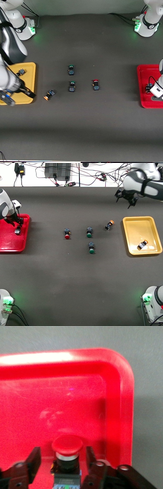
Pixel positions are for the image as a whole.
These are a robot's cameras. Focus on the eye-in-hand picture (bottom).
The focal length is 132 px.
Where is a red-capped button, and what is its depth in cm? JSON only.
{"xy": [67, 445], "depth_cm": 15.6}
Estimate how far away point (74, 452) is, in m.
0.149
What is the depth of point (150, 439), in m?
0.180
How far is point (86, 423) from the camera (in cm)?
17.7
